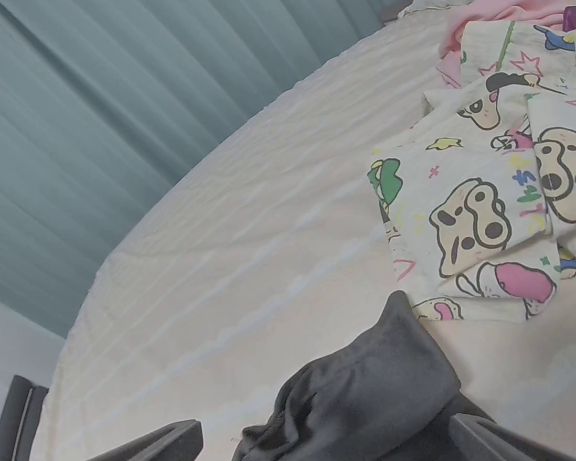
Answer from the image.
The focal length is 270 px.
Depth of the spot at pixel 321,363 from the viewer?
15.4 cm
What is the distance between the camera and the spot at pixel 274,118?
72.7 cm
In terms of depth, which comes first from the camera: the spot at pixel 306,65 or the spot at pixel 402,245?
the spot at pixel 402,245
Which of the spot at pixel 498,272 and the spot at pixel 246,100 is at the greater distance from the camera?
the spot at pixel 246,100
